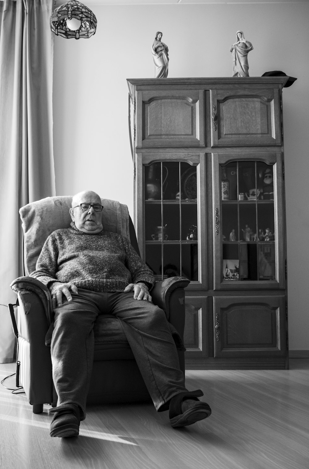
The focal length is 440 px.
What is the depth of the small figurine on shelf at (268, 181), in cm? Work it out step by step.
Edges: (268, 168), (268, 200)
Actual size ≈ 22.8 cm
Apparent size = 200 − 168 = 32 px
Depth = focal length × actual size / apparent size = 440 × 22.8 / 32 = 313.5 cm
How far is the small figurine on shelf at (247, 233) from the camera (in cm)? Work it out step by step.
Edges: (246, 224), (249, 241)
Actual size ≈ 12.4 cm
Apparent size = √((249 − 246)² + (241 − 224)²) = 17 px
Depth = focal length × actual size / apparent size = 440 × 12.4 / 17 = 320.9 cm
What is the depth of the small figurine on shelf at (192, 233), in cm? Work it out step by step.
Edges: (192, 224), (192, 240)
Actual size ≈ 11.3 cm
Apparent size = 240 − 224 = 16 px
Depth = focal length × actual size / apparent size = 440 × 11.3 / 16 = 310.8 cm
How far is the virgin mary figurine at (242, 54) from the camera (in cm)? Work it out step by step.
Edges: (242, 31), (235, 77)
Actual size ≈ 34.0 cm
Apparent size = √((242 − 235)² + (77 − 31)²) = 47 px
Depth = focal length × actual size / apparent size = 440 × 34.0 / 47 = 318.3 cm
